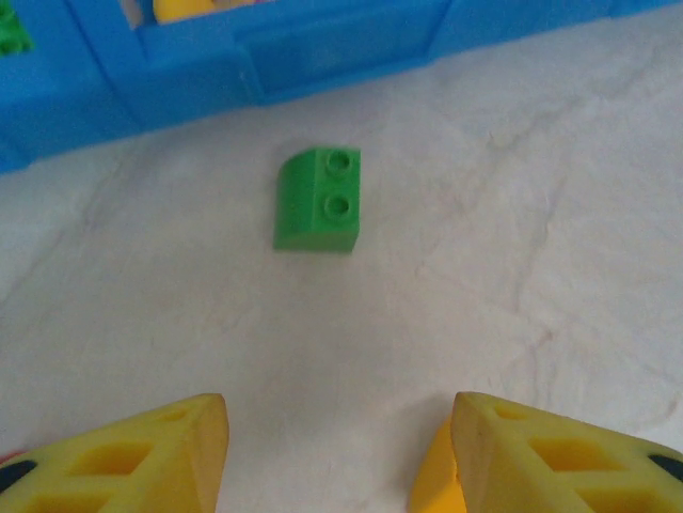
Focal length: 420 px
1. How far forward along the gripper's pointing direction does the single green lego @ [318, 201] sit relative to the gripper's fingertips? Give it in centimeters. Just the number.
6.8
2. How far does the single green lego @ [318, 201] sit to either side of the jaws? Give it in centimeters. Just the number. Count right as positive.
-0.6
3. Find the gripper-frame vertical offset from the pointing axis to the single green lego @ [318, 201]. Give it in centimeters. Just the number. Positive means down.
-2.7
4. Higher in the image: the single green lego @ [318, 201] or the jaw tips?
the single green lego @ [318, 201]
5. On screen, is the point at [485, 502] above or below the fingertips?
below
